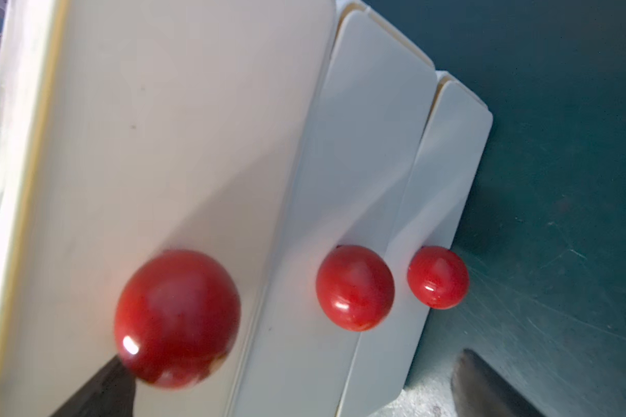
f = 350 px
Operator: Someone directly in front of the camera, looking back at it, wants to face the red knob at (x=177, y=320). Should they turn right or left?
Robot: right
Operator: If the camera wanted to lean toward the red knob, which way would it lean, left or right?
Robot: left
